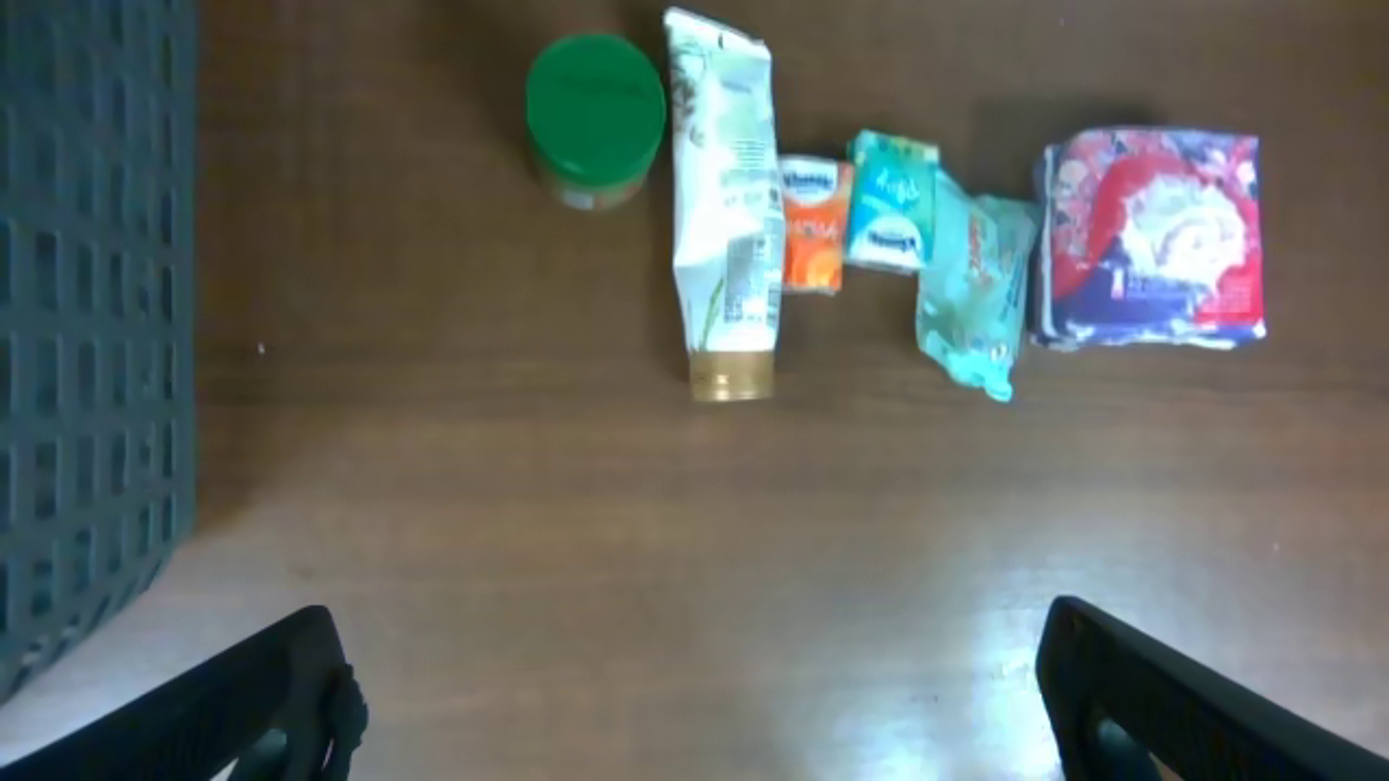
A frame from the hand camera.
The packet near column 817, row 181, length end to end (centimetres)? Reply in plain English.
Approximately 7.7 cm.
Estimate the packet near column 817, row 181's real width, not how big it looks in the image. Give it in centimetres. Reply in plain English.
The packet near column 817, row 181: about 3.4 cm.
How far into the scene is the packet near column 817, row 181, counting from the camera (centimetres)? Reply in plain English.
It's 40.7 cm away.
